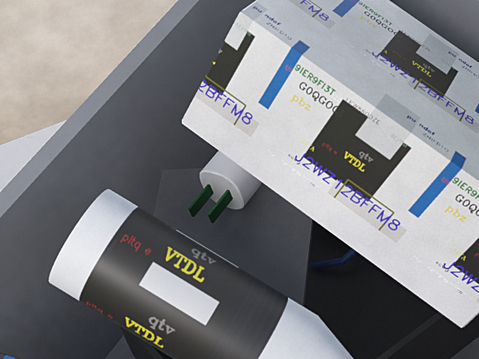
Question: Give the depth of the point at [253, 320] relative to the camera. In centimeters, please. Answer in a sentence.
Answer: Along the camera's viewing axis, the point at [253, 320] is 32.5 centimetres out.

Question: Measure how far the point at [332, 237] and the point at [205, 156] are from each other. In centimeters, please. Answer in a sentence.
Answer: The direct distance between the point at [332, 237] and the point at [205, 156] works out to 9.7 centimetres.

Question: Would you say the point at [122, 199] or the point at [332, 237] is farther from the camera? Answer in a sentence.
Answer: Between the point at [122, 199] and the point at [332, 237], the more distant from the lens is the point at [332, 237].

